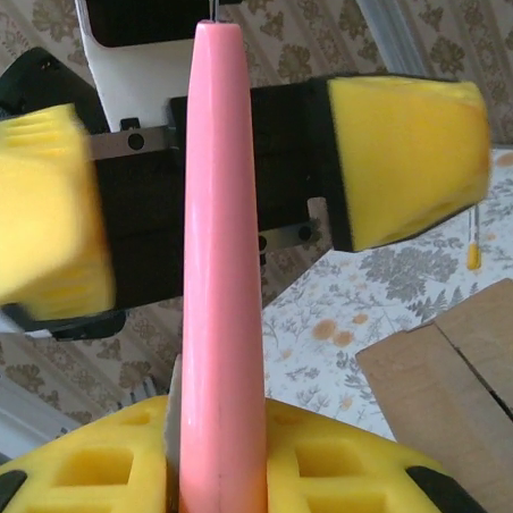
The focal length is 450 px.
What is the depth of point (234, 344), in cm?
6.1
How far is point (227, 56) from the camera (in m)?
0.07
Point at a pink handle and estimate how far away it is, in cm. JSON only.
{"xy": [223, 469], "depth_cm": 5.7}
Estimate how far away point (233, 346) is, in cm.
6.1
